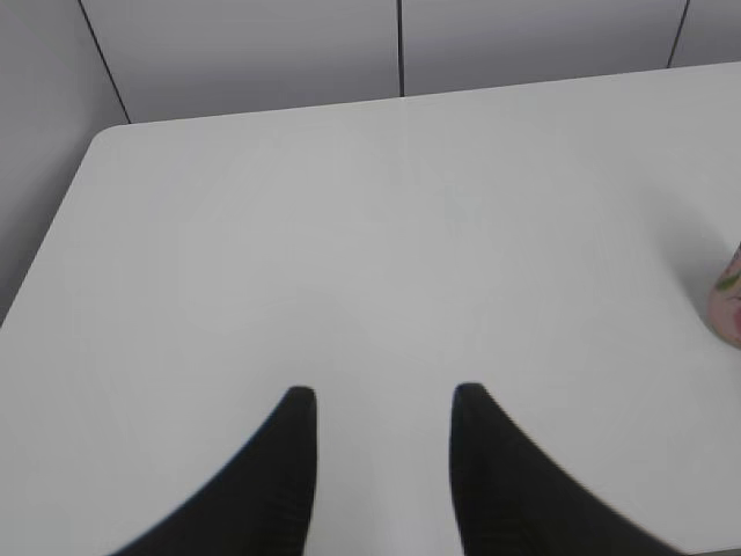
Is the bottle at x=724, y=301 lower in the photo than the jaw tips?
No.

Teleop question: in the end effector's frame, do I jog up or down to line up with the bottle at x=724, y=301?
Go down.

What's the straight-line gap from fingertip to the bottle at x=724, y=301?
That's about 39.0 cm.

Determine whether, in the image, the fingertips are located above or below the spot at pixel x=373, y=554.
The fingertips appear above the spot at pixel x=373, y=554 in the image.

